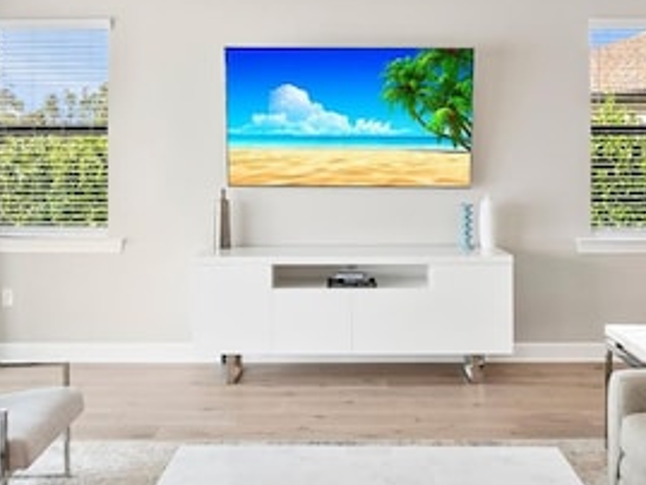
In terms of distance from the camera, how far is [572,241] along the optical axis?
4745mm

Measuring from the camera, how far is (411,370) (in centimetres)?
463

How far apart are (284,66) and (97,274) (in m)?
1.79

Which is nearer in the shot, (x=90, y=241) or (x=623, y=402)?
(x=623, y=402)

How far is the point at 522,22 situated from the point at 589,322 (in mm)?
1955

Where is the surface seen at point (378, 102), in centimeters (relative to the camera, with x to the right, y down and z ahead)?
(35, -89, 460)

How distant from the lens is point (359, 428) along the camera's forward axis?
12.2ft

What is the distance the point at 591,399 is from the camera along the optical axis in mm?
4089

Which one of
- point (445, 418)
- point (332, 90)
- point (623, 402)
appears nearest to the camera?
point (623, 402)

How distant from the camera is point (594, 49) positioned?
4.66 m

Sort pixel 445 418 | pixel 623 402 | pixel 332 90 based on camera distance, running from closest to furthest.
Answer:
pixel 623 402 < pixel 445 418 < pixel 332 90

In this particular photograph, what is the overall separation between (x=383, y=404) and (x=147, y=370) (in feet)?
5.06

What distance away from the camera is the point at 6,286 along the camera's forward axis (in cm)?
487

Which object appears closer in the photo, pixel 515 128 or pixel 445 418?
pixel 445 418

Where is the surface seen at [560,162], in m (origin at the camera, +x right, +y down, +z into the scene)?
(1.52, -0.52, 4.70)

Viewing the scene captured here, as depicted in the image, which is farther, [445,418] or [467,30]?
[467,30]

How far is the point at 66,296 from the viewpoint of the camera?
4876mm

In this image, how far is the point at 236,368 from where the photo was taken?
4.53 metres

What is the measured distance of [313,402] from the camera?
4131mm

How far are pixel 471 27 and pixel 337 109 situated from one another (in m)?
1.00

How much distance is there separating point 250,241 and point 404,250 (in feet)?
3.23

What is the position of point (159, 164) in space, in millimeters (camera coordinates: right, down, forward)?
(-1038, -509, 4766)

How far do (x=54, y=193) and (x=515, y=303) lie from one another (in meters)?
3.04
